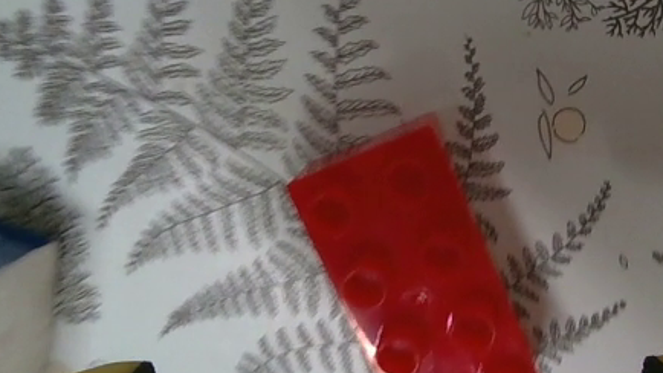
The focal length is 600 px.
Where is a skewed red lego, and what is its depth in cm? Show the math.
Position in the image: (417, 280)
Edge pixels: (353, 319), (490, 260)
Span in pixels = sqrt((490 - 353)**2 + (319 - 260)**2) = 149 px
Actual span ~ 3.0 cm
Depth = focal length * actual span / span in pixels = 600 * 3.0 / 149 = 12.1 cm
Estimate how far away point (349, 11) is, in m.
0.13
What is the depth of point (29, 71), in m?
0.14
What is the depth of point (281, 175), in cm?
13.6
